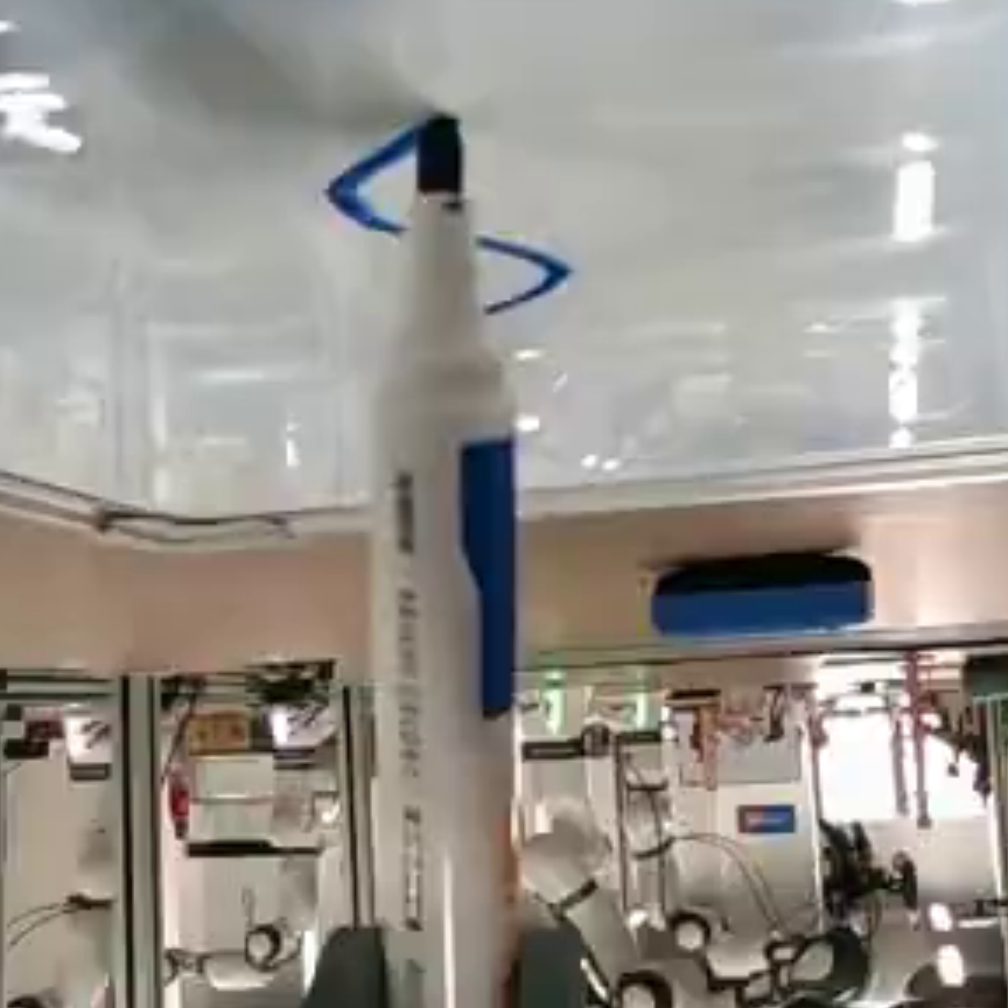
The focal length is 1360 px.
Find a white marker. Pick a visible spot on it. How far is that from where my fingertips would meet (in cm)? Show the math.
Where the fingertips would meet: pixel (459, 999), depth ≈ 15.6 cm
White marker: pixel (442, 554), depth ≈ 13.2 cm
Ahead = object depth - fingertip depth = 13.2 - 15.6 = -2.4 cm
Right of the fingertips ≈ 0.0 cm
Down from the fingertips ≈ -5.1 cm
Total distance = sqrt(ahead^2 + right^2 + down^2) = sqrt((-2.4)^2 + 0.0^2 + (-5.1)^2) = 5.6 cm
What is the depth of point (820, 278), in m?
0.188
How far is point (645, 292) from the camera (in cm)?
19.2
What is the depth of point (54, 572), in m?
0.552
